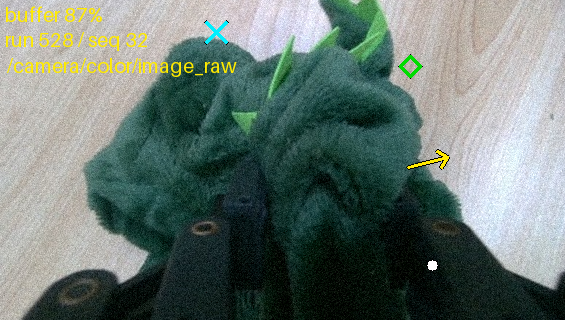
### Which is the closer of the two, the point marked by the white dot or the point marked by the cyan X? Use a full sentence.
Between the point marked by the white dot and the point marked by the cyan X, the one more in the foreground is the point marked by the white dot.

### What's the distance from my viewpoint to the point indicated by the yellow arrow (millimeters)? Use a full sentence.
From the viewpoint of this photo, the point indicated by the yellow arrow is 179 mm away.

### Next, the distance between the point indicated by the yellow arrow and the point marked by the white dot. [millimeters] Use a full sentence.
The vector from the point indicated by the yellow arrow to the point marked by the white dot has a length of 134 mm.

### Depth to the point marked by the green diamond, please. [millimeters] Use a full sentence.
In this image, the depth of the point marked by the green diamond is roughly 185 mm.

